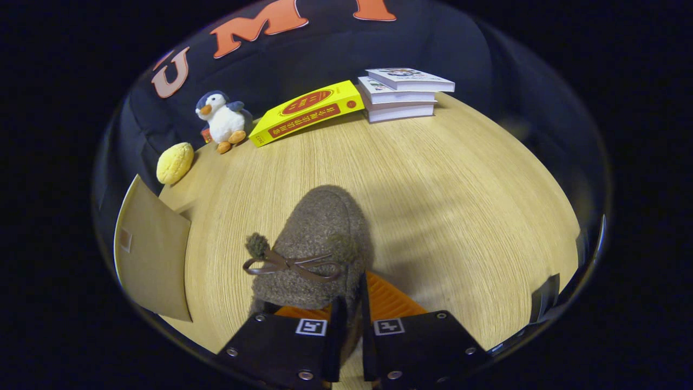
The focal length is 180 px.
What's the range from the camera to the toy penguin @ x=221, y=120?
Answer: 347mm
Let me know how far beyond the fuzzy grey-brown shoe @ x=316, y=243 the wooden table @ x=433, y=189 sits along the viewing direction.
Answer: 78mm
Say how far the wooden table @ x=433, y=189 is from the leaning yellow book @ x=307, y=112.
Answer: 292mm
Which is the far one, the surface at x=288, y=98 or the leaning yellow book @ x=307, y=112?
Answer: the surface at x=288, y=98
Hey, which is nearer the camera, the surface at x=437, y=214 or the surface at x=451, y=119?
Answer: the surface at x=437, y=214
